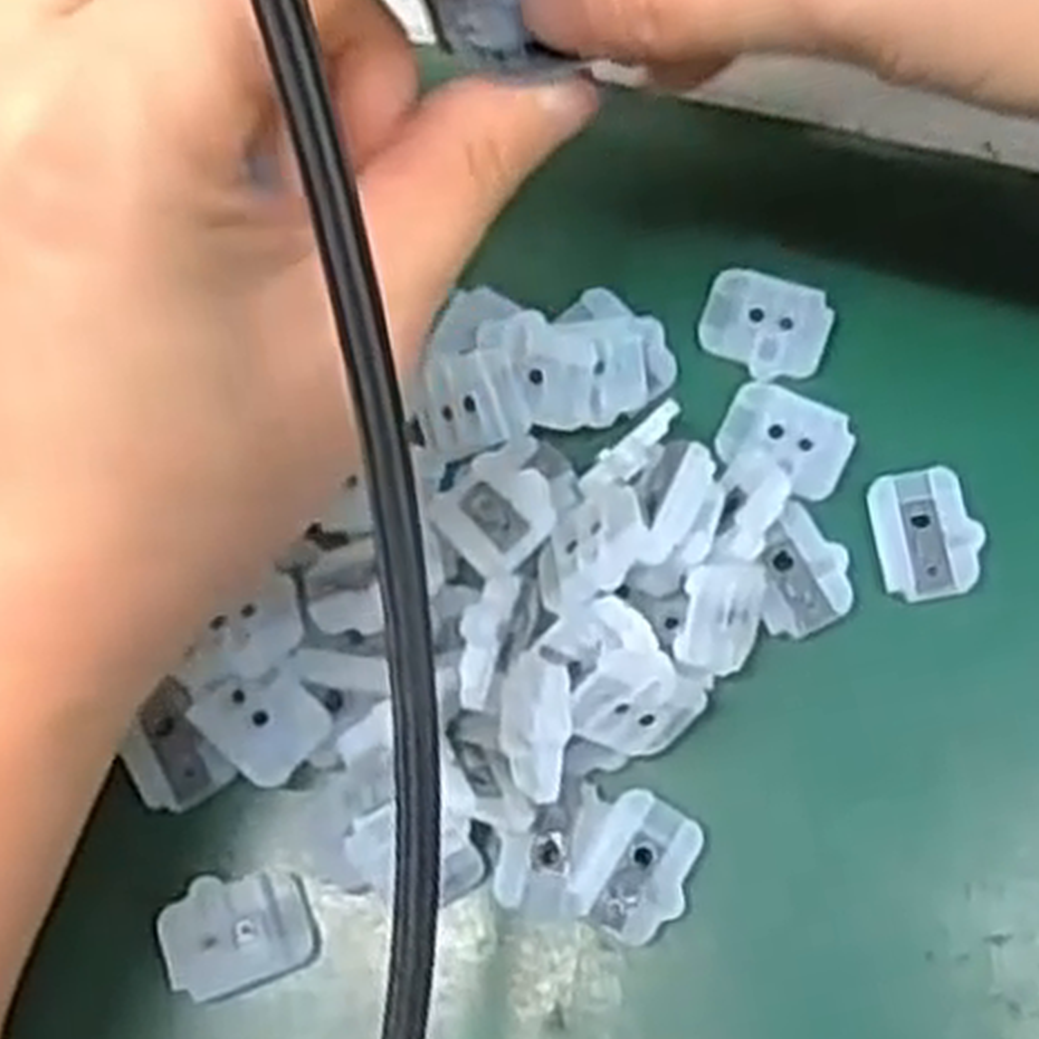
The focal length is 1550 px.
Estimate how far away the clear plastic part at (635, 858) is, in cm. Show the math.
Opposite edges: (654, 793), (611, 940)
Actual size: about 2.4 cm
Size in pixels = sqrt((654 - 611)^2 + (940 - 793)^2) = 153 px
Depth = focal length * actual size / size in pixels = 1550 * 2.4 / 153 = 24.3 cm
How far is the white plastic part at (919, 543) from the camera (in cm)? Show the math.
Opposite edges: (914, 470), (943, 600)
Actual size: about 2.2 cm
Size in pixels = sqrt((943 - 914)^2 + (600 - 470)^2) = 133 px
Depth = focal length * actual size / size in pixels = 1550 * 2.2 / 133 = 25.6 cm
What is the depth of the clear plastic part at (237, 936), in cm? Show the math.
Opposite edges: (156, 936), (319, 936)
Actual size: about 2.5 cm
Size in pixels = 319 - 156 = 163 px
Depth = focal length * actual size / size in pixels = 1550 * 2.5 / 163 = 23.8 cm
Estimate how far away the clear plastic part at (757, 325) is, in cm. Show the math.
Opposite edges: (702, 310), (827, 345)
Actual size: about 2.2 cm
Size in pixels = sqrt((827 - 702)^2 + (345 - 310)^2) = 130 px
Depth = focal length * actual size / size in pixels = 1550 * 2.2 / 130 = 26.2 cm
